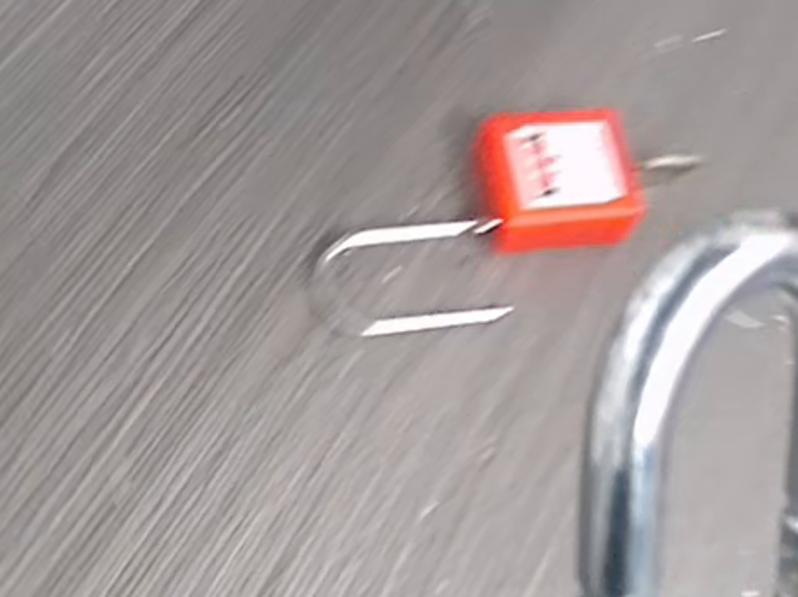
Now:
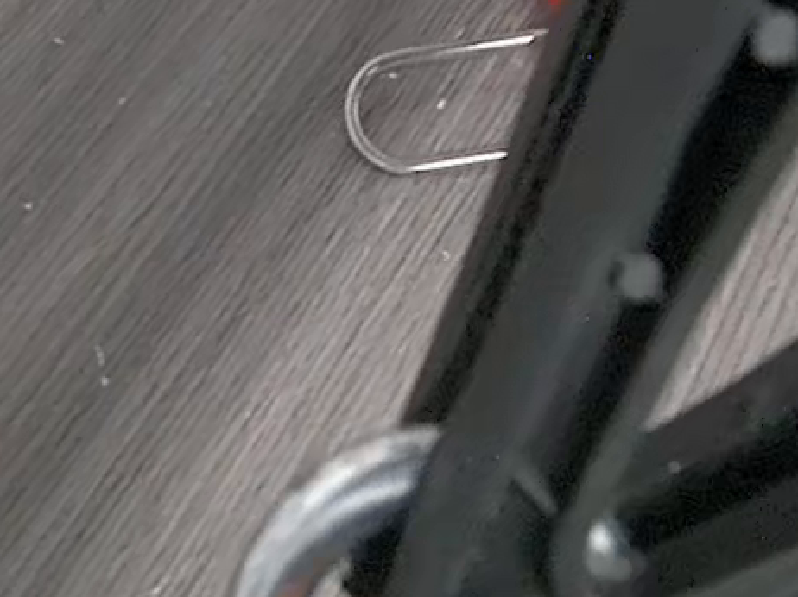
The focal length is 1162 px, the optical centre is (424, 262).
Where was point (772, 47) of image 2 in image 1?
moved
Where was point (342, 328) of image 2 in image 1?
[311, 457]
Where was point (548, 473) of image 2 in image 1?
moved
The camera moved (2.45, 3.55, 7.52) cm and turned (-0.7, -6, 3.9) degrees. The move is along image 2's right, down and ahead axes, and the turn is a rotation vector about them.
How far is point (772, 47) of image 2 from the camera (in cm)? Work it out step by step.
In image 1: it moved, so can't triangulate
Depth by eye ≈ 6.2 cm
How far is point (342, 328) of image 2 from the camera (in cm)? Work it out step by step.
In image 1: (311, 457)
Lens distortion: small, but non-square pixels can throw off triangulation
Depth by eye ≈ 26.0 cm
